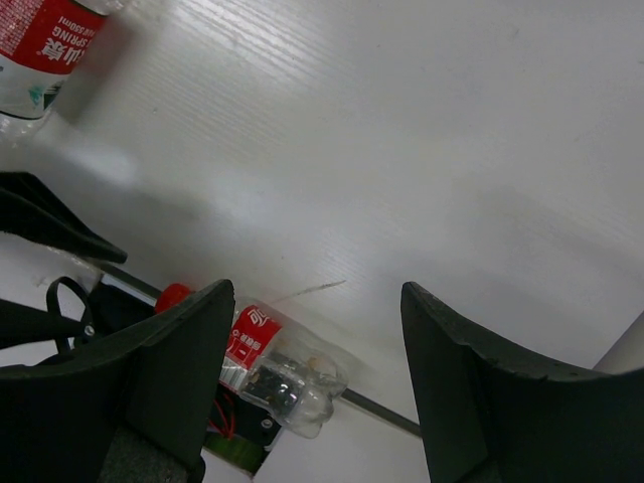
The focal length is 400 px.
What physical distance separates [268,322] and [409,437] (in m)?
0.170

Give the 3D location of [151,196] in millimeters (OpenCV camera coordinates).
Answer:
(-144, -34, 315)

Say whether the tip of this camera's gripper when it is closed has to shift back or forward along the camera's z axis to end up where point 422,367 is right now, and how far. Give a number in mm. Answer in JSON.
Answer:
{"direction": "back", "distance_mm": 36}

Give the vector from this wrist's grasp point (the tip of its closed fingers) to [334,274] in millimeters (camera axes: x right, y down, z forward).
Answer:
(9, 9, 168)

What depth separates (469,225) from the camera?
0.295m

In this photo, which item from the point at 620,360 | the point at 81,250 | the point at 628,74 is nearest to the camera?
the point at 81,250

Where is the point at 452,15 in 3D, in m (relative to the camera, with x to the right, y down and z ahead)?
(0.080, -0.147, 0.258)

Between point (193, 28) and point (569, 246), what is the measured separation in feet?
1.032

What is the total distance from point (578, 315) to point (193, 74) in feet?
1.127

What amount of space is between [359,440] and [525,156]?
0.278m

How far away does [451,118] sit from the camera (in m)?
0.275

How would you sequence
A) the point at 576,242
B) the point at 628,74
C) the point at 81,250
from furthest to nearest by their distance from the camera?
the point at 576,242
the point at 628,74
the point at 81,250

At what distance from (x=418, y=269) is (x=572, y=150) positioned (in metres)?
0.136

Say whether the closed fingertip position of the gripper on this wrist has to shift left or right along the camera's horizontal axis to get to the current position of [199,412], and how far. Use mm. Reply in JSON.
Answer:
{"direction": "left", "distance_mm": 31}

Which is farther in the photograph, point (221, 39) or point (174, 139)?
point (174, 139)

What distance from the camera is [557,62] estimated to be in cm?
25.9

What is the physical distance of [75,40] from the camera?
25.3cm

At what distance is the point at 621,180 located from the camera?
0.901 ft

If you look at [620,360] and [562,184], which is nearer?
[562,184]

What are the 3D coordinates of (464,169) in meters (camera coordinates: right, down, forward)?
(0.096, -0.050, 0.284)

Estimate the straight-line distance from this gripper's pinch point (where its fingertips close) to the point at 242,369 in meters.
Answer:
0.164

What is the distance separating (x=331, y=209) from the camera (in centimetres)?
30.3

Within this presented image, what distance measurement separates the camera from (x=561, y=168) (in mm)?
277

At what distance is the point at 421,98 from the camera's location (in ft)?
0.899

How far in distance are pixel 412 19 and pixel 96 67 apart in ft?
0.760

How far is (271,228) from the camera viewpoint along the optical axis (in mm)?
312

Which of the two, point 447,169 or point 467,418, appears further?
point 447,169
